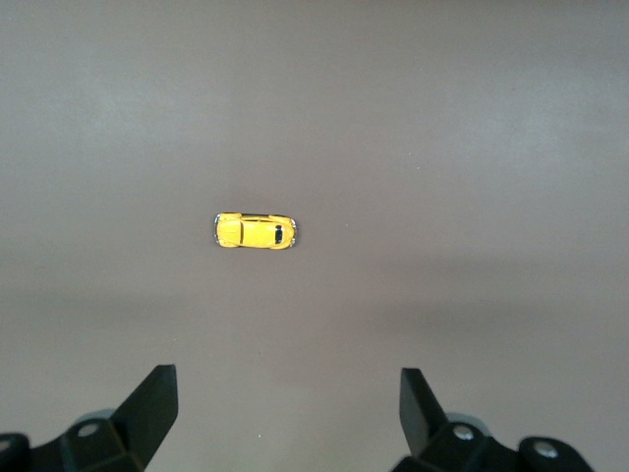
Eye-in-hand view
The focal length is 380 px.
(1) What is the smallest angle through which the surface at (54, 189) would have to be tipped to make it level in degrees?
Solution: 0
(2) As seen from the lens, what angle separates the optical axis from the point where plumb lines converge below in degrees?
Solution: 9
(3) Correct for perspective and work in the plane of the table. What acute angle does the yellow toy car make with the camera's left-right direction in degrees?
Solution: 1
